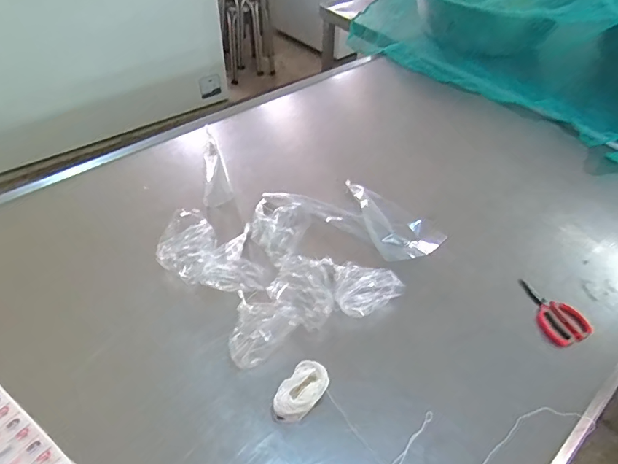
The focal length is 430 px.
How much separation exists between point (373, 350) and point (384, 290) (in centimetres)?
10.7

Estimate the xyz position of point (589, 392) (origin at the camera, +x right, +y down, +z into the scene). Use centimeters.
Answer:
(45.2, 25.7, 68.0)

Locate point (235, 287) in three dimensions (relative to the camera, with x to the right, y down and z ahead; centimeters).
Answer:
(-13.0, 9.9, 76.7)

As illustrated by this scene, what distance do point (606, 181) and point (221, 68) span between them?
6.925 ft

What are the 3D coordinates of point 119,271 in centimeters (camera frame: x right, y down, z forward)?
(-41.2, 8.5, 95.4)

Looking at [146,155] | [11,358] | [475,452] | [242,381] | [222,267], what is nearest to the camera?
[475,452]

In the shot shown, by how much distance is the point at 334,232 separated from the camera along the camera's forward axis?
0.935 metres

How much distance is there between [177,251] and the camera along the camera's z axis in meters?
0.831

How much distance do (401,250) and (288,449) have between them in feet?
1.391

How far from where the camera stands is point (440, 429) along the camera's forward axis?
25.33 inches

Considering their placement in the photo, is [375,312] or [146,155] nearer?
[375,312]

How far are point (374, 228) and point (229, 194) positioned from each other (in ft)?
1.091

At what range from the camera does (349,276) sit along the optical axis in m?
0.796

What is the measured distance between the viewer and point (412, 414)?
67.7 cm

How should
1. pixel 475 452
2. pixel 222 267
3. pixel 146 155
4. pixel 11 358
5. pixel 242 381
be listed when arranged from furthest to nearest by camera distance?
1. pixel 146 155
2. pixel 11 358
3. pixel 222 267
4. pixel 242 381
5. pixel 475 452

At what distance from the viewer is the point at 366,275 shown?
2.574 feet

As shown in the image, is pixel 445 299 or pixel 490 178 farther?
pixel 490 178

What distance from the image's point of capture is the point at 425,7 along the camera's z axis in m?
1.522

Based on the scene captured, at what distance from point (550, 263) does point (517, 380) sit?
0.922 feet

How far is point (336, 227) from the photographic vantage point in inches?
36.53

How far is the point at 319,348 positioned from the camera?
722 millimetres

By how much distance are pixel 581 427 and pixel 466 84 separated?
105.2 cm

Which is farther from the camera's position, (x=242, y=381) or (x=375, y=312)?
(x=375, y=312)
